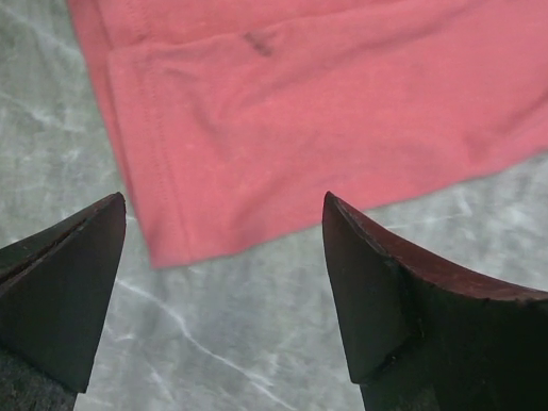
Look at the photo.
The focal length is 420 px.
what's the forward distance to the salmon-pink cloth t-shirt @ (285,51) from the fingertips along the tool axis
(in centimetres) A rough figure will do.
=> That'd be 9 centimetres.
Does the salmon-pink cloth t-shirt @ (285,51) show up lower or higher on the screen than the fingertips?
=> In the photo, the salmon-pink cloth t-shirt @ (285,51) appears higher than the fingertips.
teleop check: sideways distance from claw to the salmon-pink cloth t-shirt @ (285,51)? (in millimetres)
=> Around 30 millimetres to the right.
